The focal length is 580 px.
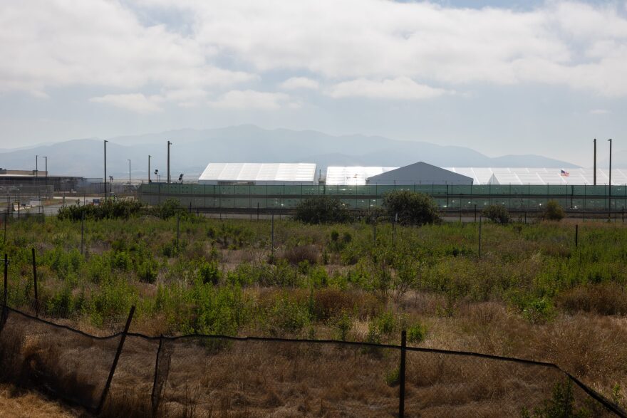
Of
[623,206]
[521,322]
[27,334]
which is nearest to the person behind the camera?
[27,334]

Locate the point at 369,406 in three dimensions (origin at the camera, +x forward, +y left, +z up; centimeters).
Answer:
(716, -69, -245)

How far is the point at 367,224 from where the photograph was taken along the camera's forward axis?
3547cm

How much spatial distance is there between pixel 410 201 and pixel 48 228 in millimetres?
22023

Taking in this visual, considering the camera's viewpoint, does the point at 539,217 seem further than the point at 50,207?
No

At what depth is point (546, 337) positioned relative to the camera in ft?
33.2

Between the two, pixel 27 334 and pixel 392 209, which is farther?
pixel 392 209

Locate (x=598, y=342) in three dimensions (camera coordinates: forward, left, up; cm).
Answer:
(991, -491, -229)

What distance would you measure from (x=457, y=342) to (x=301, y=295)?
14.8 ft

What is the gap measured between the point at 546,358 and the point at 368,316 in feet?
13.7

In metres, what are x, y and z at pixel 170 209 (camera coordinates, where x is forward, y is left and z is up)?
(42.41, 10.50, 0.00)

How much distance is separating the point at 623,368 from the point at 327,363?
5.01 meters

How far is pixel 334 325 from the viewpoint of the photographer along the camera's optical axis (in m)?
11.3

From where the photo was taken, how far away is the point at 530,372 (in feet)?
23.4

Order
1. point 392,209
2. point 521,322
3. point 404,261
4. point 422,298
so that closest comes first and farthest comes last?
point 521,322 → point 422,298 → point 404,261 → point 392,209

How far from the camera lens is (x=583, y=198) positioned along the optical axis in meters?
55.8

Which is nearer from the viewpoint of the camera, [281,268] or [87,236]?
[281,268]

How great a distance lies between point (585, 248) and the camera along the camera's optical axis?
21.6m

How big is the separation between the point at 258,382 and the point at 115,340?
2.15 metres

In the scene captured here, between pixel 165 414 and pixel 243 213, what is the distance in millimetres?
46012

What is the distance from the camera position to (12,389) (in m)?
8.56

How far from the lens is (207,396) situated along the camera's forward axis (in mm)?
7562

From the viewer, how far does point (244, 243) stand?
27.4 meters
